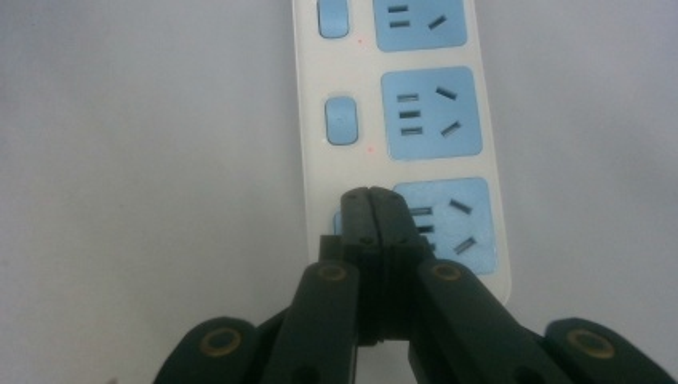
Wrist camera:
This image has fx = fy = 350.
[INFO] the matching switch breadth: 0.011m
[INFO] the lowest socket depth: 0.124m
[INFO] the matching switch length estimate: 0.019m
